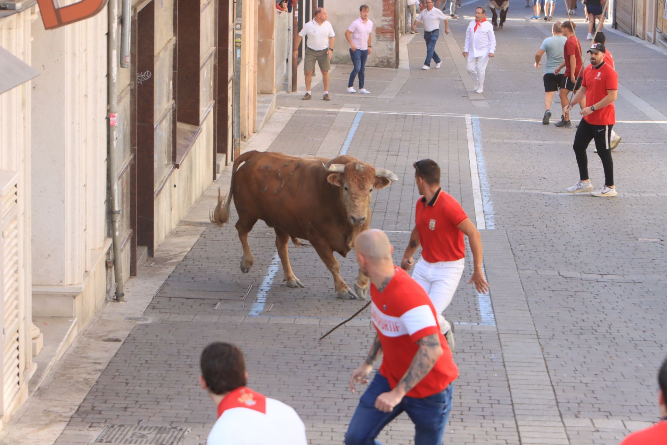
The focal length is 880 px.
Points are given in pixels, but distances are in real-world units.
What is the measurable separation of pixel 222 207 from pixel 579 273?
4.06 m

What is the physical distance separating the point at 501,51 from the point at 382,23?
661cm

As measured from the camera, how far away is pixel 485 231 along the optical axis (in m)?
11.4

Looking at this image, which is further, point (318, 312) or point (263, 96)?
point (263, 96)

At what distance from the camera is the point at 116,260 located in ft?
28.3

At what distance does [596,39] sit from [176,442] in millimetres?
11697

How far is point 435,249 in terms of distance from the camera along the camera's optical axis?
664cm

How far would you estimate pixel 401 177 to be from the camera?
14266mm

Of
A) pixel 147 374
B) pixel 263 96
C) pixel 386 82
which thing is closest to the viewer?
pixel 147 374

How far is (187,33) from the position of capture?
12664 mm

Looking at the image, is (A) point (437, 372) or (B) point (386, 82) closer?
(A) point (437, 372)

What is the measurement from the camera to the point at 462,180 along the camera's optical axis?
46.3 feet

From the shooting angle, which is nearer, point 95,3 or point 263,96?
point 95,3

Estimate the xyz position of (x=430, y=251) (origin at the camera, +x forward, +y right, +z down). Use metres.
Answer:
(6.67, 0.73, 0.22)

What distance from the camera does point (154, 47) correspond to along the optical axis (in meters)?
10.3

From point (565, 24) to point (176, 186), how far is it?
11.0 metres

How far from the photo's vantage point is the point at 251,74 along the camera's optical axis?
17.6m

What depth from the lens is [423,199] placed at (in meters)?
6.73

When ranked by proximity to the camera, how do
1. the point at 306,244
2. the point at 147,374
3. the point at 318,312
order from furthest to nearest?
1. the point at 306,244
2. the point at 318,312
3. the point at 147,374

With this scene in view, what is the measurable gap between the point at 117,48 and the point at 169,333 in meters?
2.71

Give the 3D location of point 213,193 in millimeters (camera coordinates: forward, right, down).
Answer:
(13812, -1877, -459)

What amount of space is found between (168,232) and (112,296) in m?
2.57

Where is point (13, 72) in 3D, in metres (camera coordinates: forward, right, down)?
(4.84, -1.75, -0.82)
